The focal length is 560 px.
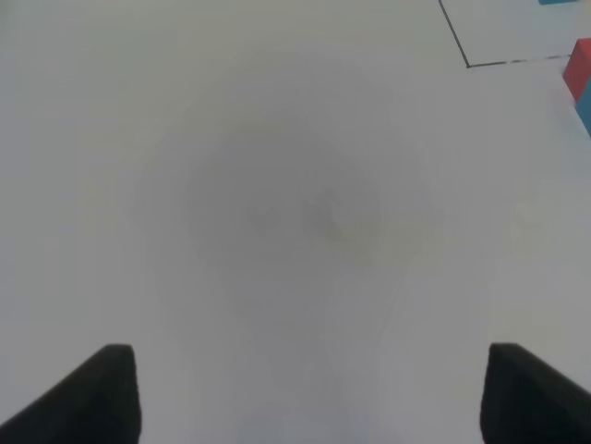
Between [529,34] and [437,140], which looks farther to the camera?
[529,34]

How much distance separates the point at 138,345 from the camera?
0.372 m

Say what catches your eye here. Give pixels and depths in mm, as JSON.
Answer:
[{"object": "thin black drawn rectangle", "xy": [468, 65], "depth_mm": 521}, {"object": "cyan-blue cube", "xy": [586, 115], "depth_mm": 472}, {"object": "red cube", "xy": [581, 67], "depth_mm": 484}]

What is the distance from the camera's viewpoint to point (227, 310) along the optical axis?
0.385 metres

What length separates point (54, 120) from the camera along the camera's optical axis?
0.496 m

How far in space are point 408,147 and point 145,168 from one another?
0.217m

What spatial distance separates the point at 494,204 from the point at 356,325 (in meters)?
0.147

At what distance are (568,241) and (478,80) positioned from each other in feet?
0.580

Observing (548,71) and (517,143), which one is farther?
(548,71)

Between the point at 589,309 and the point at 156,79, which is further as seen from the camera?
the point at 156,79

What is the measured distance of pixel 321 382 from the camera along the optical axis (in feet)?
1.159

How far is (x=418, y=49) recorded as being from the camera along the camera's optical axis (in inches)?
21.10

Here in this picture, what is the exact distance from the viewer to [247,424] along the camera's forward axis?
13.39 inches

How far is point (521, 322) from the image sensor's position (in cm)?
37.3

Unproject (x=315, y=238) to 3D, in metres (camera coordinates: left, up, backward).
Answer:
(-0.016, -0.014, -0.416)

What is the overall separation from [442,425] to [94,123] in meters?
0.367

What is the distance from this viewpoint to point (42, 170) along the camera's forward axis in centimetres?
46.2

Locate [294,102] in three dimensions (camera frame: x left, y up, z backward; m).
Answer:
(0.000, 0.104, -0.500)
